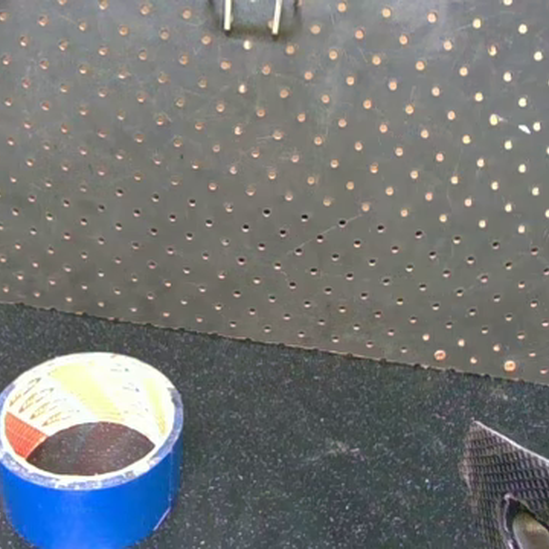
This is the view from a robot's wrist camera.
Of the tape roll and the pegboard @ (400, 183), the one with less distance to the fingertips is the tape roll.
